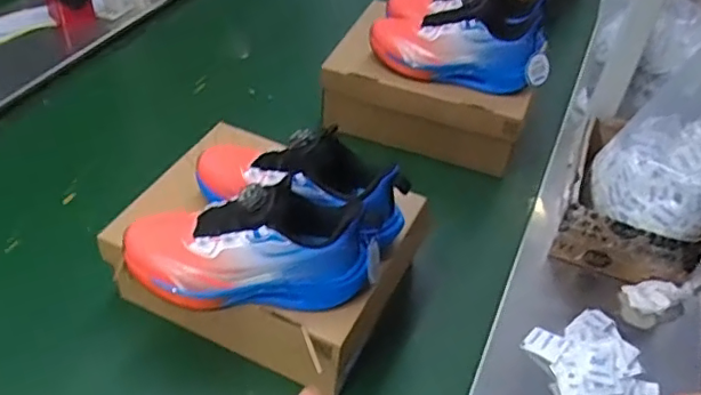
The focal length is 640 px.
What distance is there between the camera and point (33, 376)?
2.262 ft

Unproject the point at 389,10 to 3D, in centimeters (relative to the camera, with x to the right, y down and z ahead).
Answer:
(6.5, -30.6, 104.3)

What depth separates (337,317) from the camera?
643mm

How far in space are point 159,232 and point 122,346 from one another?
17.9 centimetres

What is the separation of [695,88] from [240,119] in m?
0.719

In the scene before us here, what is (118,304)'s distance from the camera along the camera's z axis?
29.94 inches

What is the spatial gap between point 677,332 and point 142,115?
1.118 metres

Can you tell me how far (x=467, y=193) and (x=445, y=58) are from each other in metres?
0.205

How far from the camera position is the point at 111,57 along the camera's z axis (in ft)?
4.630

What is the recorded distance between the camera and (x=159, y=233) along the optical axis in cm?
63.3

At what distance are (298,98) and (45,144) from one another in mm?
436

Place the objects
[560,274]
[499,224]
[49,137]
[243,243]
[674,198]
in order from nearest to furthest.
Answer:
[243,243]
[674,198]
[560,274]
[499,224]
[49,137]

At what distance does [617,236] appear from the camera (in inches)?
30.88

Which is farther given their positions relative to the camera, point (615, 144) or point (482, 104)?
point (482, 104)

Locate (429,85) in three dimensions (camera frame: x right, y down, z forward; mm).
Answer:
(116, -165, 933)

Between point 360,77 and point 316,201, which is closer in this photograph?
point 316,201

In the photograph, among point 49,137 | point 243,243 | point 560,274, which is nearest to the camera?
point 243,243

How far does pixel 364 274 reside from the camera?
0.641 metres

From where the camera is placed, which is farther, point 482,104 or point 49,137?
point 49,137

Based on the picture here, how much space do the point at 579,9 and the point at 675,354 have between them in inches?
35.68

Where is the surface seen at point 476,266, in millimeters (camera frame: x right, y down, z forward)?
(191, 104, 962)

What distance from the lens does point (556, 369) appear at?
71.6 centimetres

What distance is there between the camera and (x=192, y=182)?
0.756m
